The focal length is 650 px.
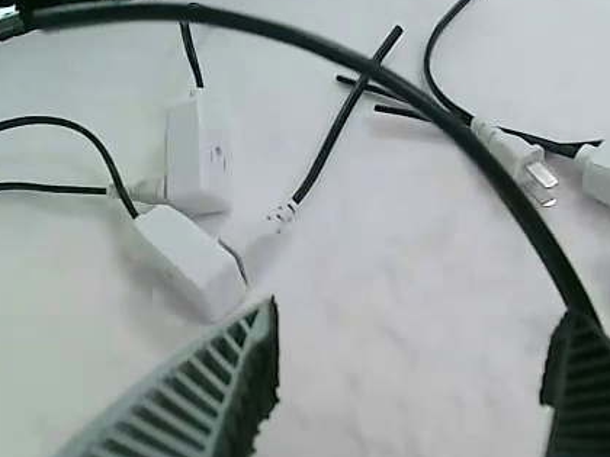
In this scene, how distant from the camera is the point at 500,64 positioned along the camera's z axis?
331 millimetres

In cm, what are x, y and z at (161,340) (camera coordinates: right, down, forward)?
(-5.9, 4.6, 27.4)

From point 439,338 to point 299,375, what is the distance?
0.178 ft

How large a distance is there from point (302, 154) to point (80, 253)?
0.116 meters

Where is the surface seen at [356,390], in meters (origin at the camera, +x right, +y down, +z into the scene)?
(0.019, 0.059, 0.242)

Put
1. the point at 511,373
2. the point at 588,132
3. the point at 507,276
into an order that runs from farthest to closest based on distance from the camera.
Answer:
1. the point at 588,132
2. the point at 507,276
3. the point at 511,373

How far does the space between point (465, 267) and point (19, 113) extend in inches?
11.03

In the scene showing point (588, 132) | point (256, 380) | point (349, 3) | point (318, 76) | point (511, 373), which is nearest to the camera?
point (256, 380)

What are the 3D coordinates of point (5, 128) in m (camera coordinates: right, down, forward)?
(-0.166, -0.056, 0.365)

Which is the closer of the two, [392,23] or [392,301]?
[392,301]

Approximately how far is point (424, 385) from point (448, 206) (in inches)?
3.23

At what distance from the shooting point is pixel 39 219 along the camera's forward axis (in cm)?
33.3

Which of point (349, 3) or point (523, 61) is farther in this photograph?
point (349, 3)

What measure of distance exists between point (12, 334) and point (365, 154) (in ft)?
0.583

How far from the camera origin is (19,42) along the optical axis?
0.441 m

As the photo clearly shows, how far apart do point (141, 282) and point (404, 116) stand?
0.148 meters

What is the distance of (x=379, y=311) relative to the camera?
25.9cm

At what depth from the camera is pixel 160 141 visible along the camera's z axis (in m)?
0.349

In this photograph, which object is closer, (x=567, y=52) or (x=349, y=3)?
(x=567, y=52)

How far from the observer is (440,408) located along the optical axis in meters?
0.232

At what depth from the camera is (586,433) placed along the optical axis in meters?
0.096

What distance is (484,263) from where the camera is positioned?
263 mm

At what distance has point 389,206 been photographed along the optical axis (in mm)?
290
